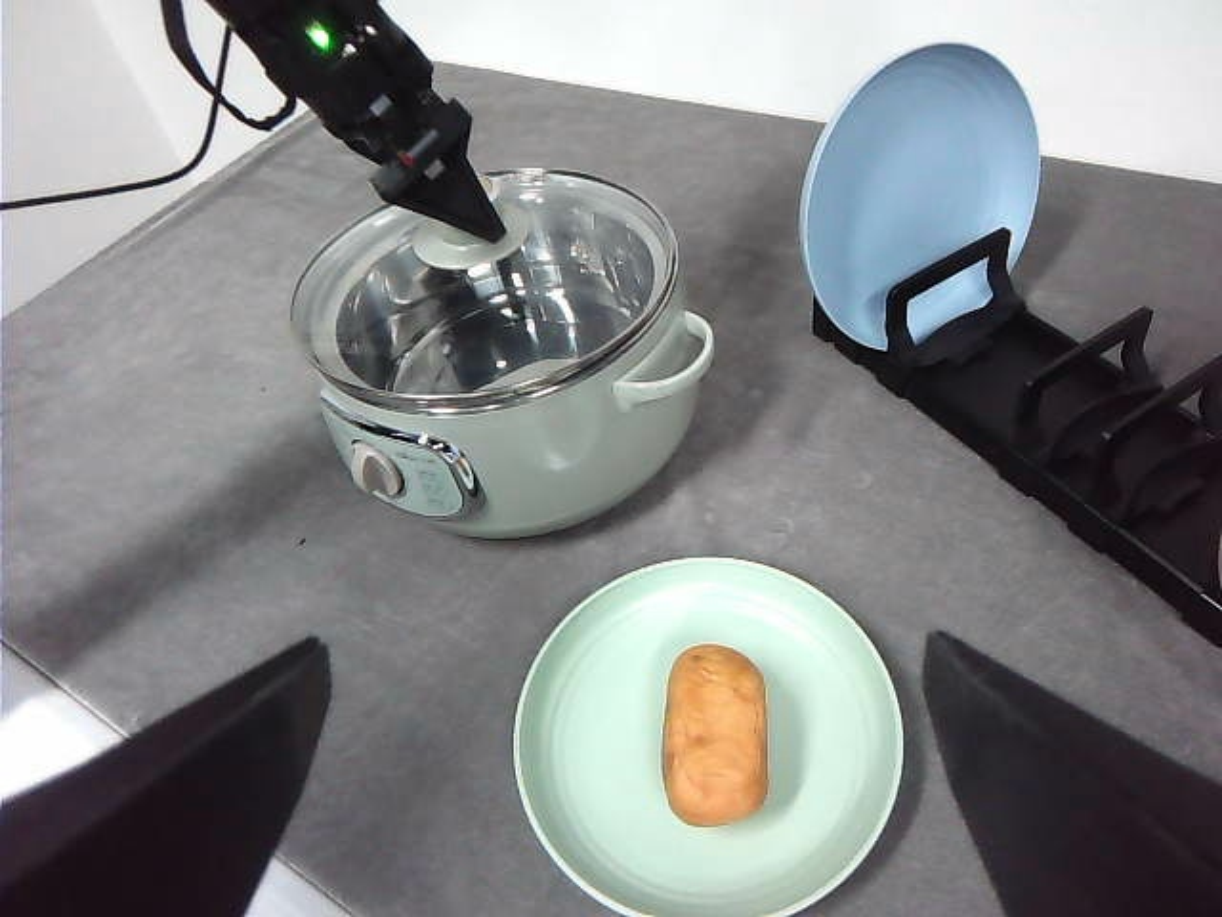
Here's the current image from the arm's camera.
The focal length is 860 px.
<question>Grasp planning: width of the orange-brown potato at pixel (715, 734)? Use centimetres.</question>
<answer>about 4.8 cm</answer>
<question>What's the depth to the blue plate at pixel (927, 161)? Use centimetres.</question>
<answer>about 59.6 cm</answer>
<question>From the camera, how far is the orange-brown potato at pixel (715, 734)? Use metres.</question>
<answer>about 0.413 m</answer>
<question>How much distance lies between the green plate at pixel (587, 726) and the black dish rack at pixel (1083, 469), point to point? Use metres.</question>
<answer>about 0.337 m</answer>
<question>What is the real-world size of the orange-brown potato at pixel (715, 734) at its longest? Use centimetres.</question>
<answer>about 8.8 cm</answer>
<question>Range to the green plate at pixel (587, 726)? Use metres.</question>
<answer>about 0.472 m</answer>
